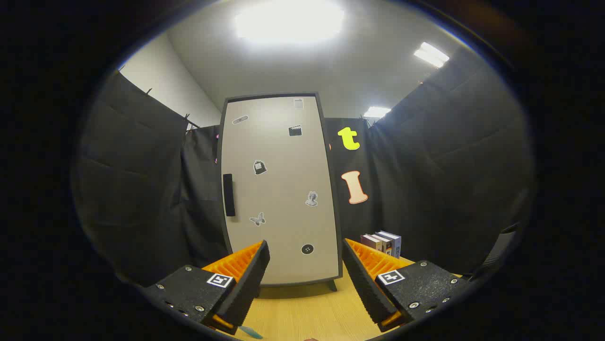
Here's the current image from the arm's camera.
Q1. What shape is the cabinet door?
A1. tall rectangle

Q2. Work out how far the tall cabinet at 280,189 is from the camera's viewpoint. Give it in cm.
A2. 44.6

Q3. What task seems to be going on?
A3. possibly opening the cabinet door

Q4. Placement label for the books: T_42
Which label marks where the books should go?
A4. T_42

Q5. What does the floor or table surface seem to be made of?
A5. light wood

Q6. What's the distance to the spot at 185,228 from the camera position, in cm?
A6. 81.8

